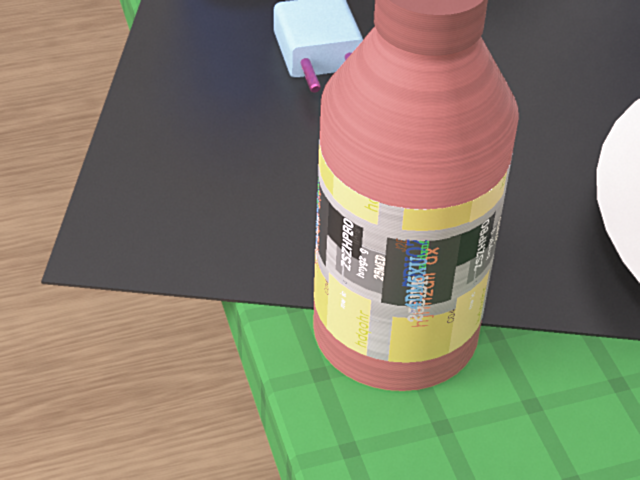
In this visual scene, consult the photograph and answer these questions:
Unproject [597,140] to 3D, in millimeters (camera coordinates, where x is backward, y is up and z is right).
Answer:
(-502, 40, 112)

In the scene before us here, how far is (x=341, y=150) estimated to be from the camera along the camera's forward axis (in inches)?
13.80

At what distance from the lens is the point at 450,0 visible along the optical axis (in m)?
0.325

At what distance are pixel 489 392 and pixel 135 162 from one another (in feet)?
0.552

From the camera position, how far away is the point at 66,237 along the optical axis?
1.495ft

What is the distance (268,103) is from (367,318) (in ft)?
0.501

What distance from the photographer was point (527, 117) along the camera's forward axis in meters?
0.511

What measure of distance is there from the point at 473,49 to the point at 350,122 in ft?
0.129

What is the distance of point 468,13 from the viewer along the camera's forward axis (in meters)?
0.323

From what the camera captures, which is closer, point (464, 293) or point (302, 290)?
point (464, 293)

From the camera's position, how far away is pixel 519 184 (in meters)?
0.483

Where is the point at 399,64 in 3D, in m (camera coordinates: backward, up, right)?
(-0.335, 0.047, 0.021)

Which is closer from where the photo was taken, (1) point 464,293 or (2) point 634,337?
(1) point 464,293

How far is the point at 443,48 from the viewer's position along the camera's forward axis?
0.328m

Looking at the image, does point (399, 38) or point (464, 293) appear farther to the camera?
point (464, 293)

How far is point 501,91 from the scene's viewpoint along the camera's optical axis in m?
0.350
